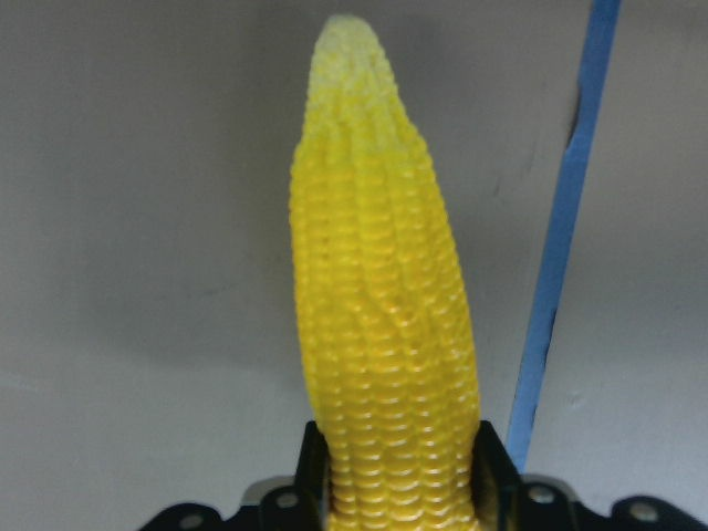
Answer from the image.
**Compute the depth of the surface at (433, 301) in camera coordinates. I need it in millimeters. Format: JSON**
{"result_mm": 125}

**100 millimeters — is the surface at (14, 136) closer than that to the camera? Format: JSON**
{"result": false}

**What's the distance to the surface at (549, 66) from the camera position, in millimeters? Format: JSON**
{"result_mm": 168}

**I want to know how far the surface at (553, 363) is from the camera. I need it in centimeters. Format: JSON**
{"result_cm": 18.8}

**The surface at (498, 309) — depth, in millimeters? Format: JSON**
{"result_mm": 181}

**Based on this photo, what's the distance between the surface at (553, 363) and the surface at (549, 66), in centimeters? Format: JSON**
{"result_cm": 10.4}

